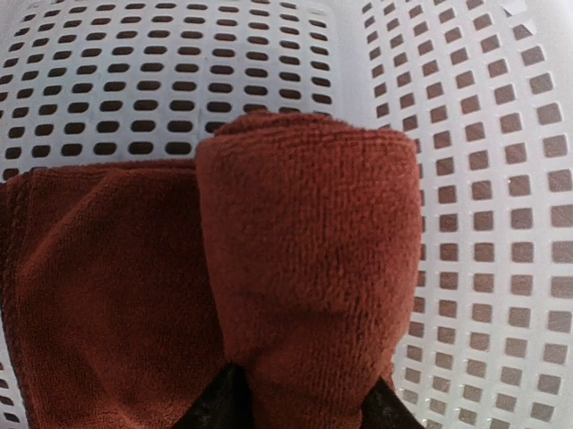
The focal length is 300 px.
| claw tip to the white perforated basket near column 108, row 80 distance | 0.143 metres |
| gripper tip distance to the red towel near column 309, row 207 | 0.063 metres |
